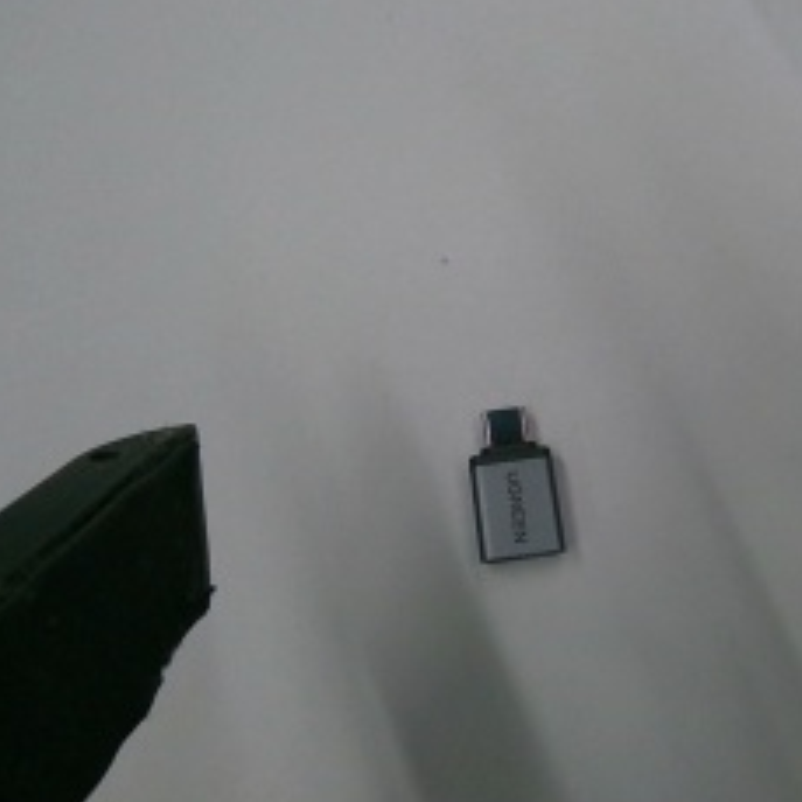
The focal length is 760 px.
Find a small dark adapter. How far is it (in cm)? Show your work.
Pixel: (513, 485)
Edges: (503, 412), (524, 558)
Span in the image = √((524 − 503)² + (558 − 412)²) = 148 px
Physical span ≈ 2.7 cm
Distance = focal length × physical span / span in the image = 760 × 2.7 / 148 = 13.9 cm
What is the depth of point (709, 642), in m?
0.128
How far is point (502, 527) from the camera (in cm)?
13.2
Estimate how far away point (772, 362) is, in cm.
14.3
